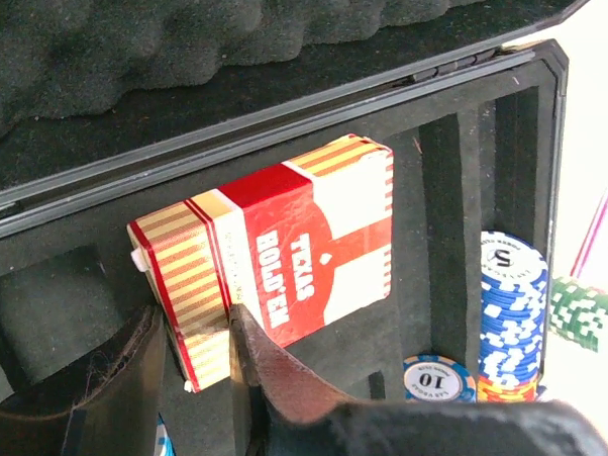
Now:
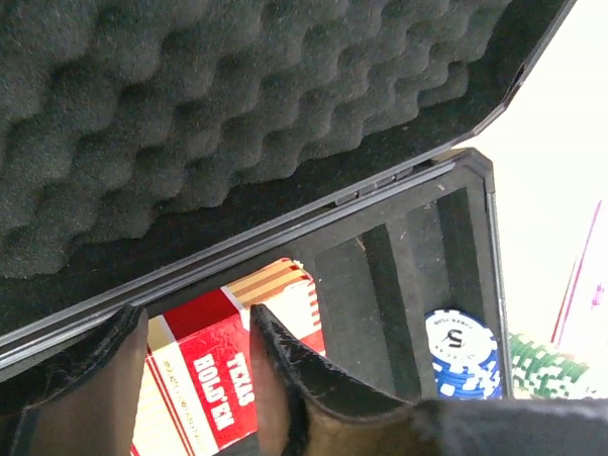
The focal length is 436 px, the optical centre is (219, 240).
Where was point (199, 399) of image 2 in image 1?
[256, 287]
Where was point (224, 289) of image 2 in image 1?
[288, 164]
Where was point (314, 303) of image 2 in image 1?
[389, 182]
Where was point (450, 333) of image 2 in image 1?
[497, 253]
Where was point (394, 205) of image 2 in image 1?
[469, 93]
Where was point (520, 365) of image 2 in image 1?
[549, 300]
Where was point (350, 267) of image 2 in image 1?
[405, 170]
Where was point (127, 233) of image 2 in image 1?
[189, 75]
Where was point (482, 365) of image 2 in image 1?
[533, 284]
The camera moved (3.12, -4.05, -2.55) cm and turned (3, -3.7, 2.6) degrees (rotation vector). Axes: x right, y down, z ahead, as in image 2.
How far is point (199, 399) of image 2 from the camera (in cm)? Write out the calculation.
Match in image 1: (256, 287)
Lens distortion: small
Corrected for the turn = (256, 287) rotated by (-3, 3.7, -2.6) degrees = (288, 308)
Parallax in y = 308 - 399 = -91 px
Pixels from centre = 308 - 240 = 68 px
Depth = (focal length · move down - pixels from centre · move ahead) / parallax = (436 · (-4.05) - 68 · (-2.55)) / (-91) = (-1765.8 - (-173.4)) / (-91) = -1592.4 / (-91) = 17.5 cm
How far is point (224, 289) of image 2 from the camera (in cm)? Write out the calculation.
Match in image 1: (288, 164)
Lens distortion: small
Corrected for the turn = (288, 164) rotated by (-3, 3.7, -2.6) degrees = (313, 183)
Parallax in y = 183 - 289 = -106 px
Pixels from centre = 183 - 240 = -57 px
Depth = (focal length · move down - pixels from centre · move ahead) / parallax = (436 · (-4.05) - (-57) · (-2.55)) / (-106) = (-1765.8 - 145.35) / (-106) = -1911.15 / (-106) = 18.0 cm
